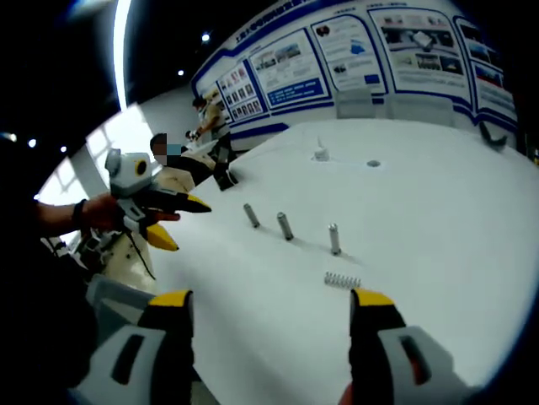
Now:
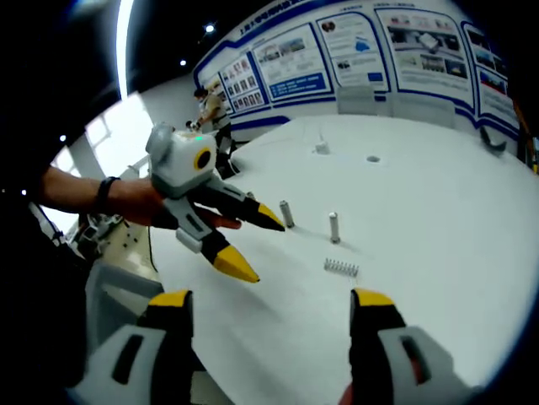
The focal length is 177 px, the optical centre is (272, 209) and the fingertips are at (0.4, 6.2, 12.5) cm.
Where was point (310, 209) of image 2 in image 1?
[309, 220]
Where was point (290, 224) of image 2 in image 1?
[289, 236]
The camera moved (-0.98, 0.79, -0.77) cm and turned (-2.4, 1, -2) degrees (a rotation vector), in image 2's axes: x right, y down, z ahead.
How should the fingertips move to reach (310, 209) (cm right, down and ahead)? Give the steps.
In image 1: (309, 220)
Lens distortion: small
With the camera's turn undone = (309, 220) rotated by (2.4, -1, 2) degrees = (305, 214)
Disparity in x = 305 - 310 = -5 px, too small to triangulate
Depth ≈ 35.7 cm
Right of the camera ≈ 7.8 cm
Down from the camera ≈ 0.1 cm
Offset = (right, down, depth) - fingertips = (7.8, 0.1, 35.7) - (0.4, 6.2, 12.5) = (7.4, -6.1, 23.2) cm
Between the fingers? no
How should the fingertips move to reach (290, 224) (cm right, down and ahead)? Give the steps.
In image 1: (289, 236)
Lens distortion: small
With the camera's turn undone = (289, 236) rotated by (2.4, -1, 2) degrees = (285, 229)
Disparity in x = 285 - 290 = -5 px, too small to triangulate
Depth ≈ 32.9 cm
Right of the camera ≈ 3.5 cm
Down from the camera ≈ 2.8 cm
Offset = (right, down, depth) - fingertips = (3.5, 2.8, 32.9) - (0.4, 6.2, 12.5) = (3.1, -3.4, 20.4) cm
Between the fingers? no
